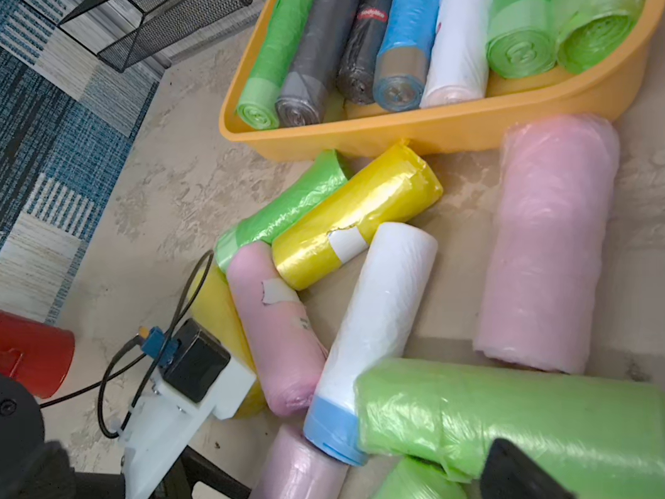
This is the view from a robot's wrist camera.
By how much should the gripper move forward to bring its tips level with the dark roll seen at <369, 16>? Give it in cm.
Still 37.4 cm.
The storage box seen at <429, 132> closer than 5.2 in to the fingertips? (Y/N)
N
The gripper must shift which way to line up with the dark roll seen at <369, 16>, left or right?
right
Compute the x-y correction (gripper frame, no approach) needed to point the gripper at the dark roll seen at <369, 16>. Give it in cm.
You'd move 8.6 cm to the right and 7.7 cm up.
